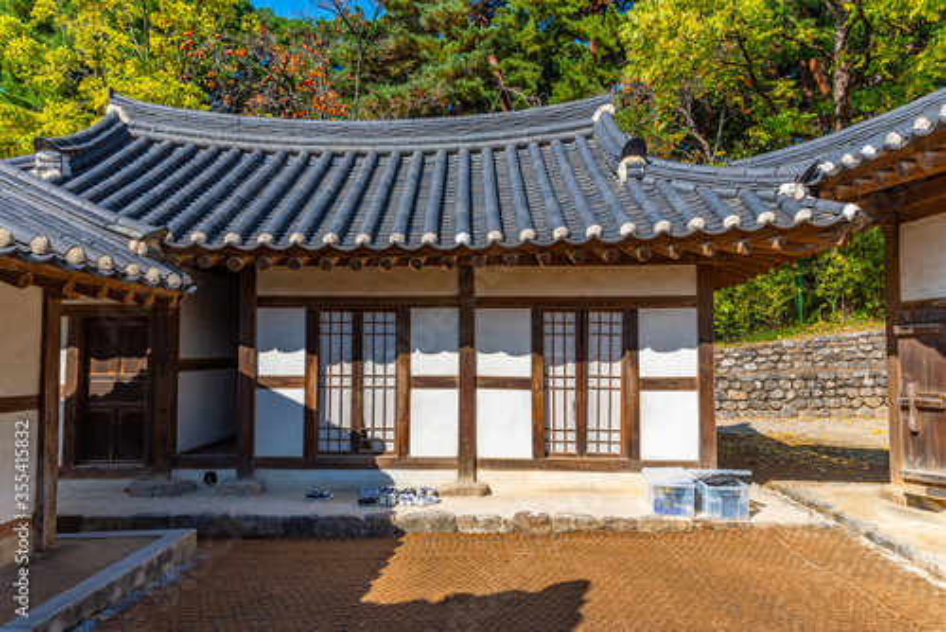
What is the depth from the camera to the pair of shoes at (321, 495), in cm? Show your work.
Edge pixels: (305, 496), (333, 494)
True size across the line of sight ≈ 35.3 cm
Size in the image = √((333 - 305)² + (496 - 494)²) = 28 px
Focal length ≈ 570 px
Depth = focal length × true size / size in the image = 570 × 35.3 / 28 = 718.6 cm
